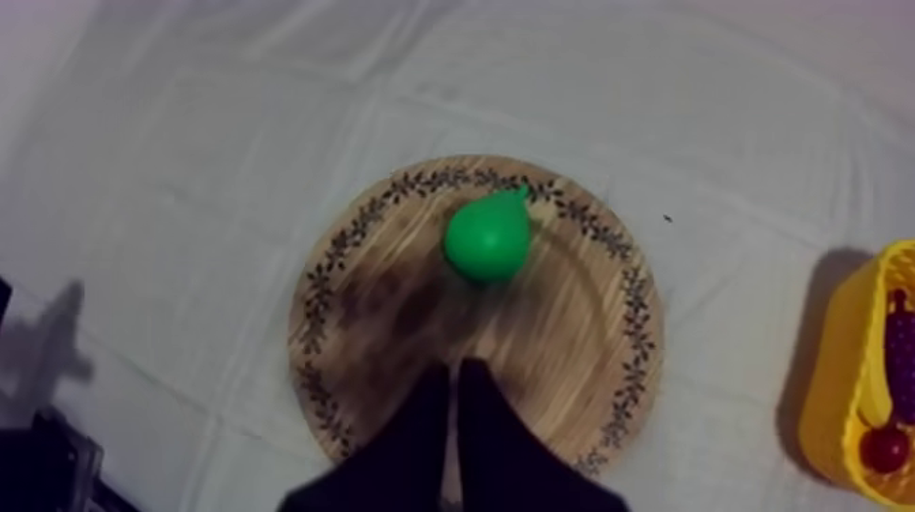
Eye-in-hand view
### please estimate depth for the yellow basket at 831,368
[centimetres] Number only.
36.0

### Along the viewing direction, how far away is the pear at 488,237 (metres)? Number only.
0.383

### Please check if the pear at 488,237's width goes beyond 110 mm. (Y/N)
N

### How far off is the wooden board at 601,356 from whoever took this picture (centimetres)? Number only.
41.5

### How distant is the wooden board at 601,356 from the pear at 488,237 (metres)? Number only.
0.136

